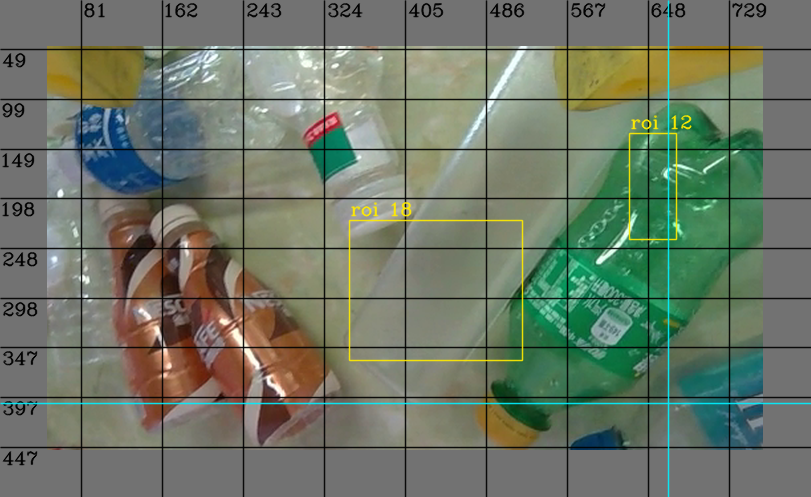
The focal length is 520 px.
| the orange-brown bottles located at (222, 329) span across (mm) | 54 |
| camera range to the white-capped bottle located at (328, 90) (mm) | 252 |
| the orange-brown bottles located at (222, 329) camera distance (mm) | 290 |
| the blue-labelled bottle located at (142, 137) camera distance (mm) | 300 |
